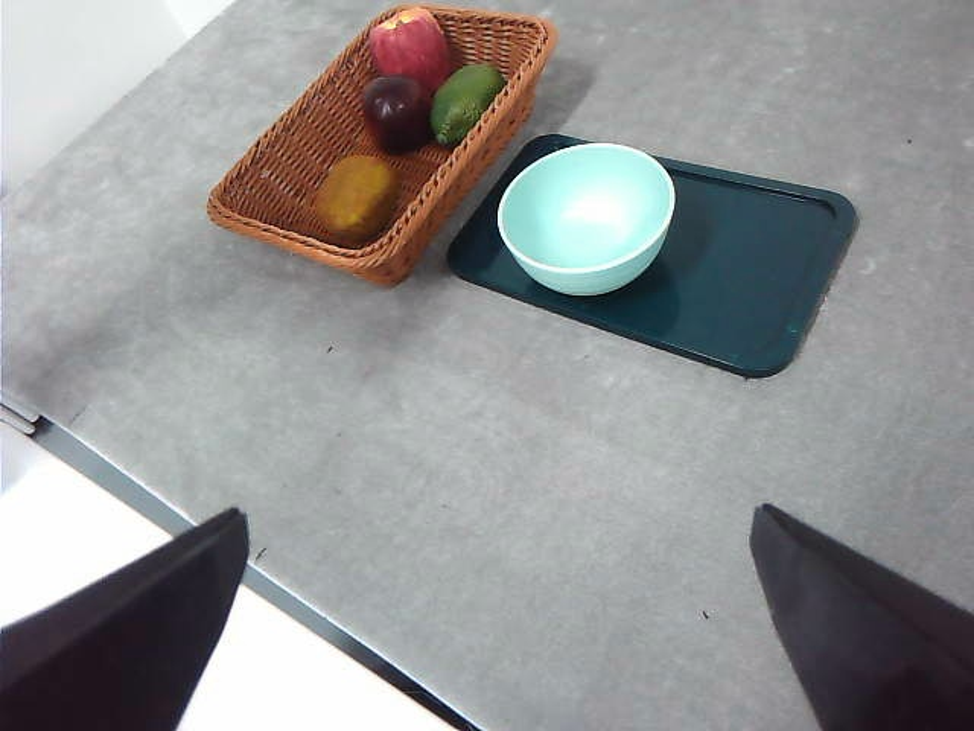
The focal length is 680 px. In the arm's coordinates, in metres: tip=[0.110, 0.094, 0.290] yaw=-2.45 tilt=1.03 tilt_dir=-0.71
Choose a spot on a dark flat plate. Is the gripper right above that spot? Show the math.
Dark flat plate: at (761, 274)
Spot straight below the gripper: below the picture
Error right in the picture ~ 0.110 m
Error up in the picture ~ 0.277 m
Picture right, in the arm's axes = (cos(yaw), sin(yaw)) = (cos(-2.45), sin(-2.45)) = (-0.770, -0.638)
Picture up, in the arm's axes = (-sin(yaw), cos(yaw)) = (0.638, -0.770)
Move = error right * picture right + error up * picture up = 0.110 * (-0.770, -0.638) + 0.277 * (0.638, -0.770) = (0.092, -0.283) m
New position = tip + move = (0.110, 0.094) + (0.092, -0.283) = (0.202, -0.189) m
Distance to move = sqrt(0.092**2 + (-0.283)**2) = 0.298 m
Lined up (within 0.02 m)? 0.298 >= 0.02, so no
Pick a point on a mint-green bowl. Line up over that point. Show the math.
Mint-green bowl: at (586, 215)
Spot straight below the gripper: below the picture
Error right in the picture ~ 0.000 m
Error up in the picture ~ 0.344 m
Picture right, in the arm's axes = (cos(yaw), sin(yaw)) = (cos(-2.45), sin(-2.45)) = (-0.770, -0.638)
Picture up, in the arm's axes = (-sin(yaw), cos(yaw)) = (0.638, -0.770)
Move = error right * picture right + error up * picture up = 0.000 * (-0.770, -0.638) + 0.344 * (0.638, -0.770) = (0.219, -0.265) m
New position = tip + move = (0.110, 0.094) + (0.219, -0.265) = (0.329, -0.171) m
Distance to move = sqrt(0.219**2 + (-0.265)**2) = 0.344 m
Lined up before the move (within 0.02 m)? 0.344 >= 0.02, so no
